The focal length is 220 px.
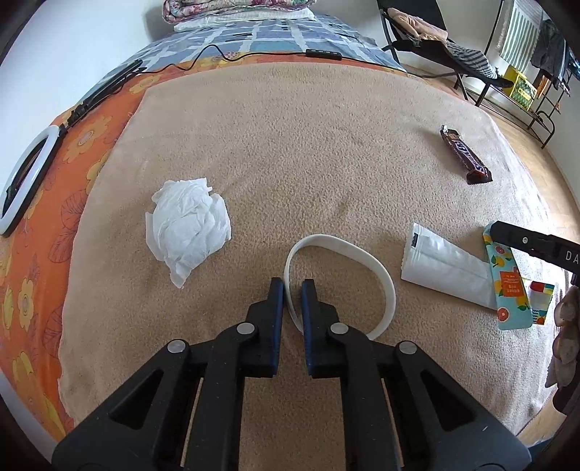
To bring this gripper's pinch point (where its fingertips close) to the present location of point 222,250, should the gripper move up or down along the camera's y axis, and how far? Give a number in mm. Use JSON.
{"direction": "up", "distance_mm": 21}

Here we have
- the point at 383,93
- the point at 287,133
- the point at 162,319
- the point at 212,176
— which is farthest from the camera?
the point at 383,93

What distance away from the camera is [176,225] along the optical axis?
0.104 m

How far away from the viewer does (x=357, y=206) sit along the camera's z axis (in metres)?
0.149

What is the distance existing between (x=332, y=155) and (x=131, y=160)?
18.5 cm

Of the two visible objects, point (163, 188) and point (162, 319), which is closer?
point (162, 319)

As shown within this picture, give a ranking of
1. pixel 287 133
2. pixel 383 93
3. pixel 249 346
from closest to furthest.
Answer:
1. pixel 249 346
2. pixel 287 133
3. pixel 383 93

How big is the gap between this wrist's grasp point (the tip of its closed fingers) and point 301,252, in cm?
2.1

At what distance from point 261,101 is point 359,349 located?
0.754ft

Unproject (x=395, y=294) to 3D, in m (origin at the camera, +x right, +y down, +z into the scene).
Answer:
(0.064, 0.040, 0.121)

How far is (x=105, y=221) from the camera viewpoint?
135 millimetres

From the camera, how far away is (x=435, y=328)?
0.361 ft

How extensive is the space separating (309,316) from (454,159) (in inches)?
9.00

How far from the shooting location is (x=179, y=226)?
0.343 feet

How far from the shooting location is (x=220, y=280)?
0.398ft

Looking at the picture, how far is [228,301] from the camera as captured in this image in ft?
0.380

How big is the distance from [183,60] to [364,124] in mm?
479

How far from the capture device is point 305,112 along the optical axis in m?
0.198

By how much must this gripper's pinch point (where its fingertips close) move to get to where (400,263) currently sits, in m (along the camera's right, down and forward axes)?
(0.071, -0.012, 0.000)

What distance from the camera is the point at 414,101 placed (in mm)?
238

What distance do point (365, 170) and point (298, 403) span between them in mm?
167

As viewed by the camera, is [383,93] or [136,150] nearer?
[136,150]

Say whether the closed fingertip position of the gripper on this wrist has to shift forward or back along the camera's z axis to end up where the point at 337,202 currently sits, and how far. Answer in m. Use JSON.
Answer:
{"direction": "forward", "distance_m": 0.019}

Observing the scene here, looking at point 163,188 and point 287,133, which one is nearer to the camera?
point 163,188

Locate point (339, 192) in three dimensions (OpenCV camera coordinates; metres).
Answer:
(0.034, -0.025, 0.154)

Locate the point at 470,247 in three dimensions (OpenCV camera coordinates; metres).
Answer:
(0.147, 0.015, 0.139)

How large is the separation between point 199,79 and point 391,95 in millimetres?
255
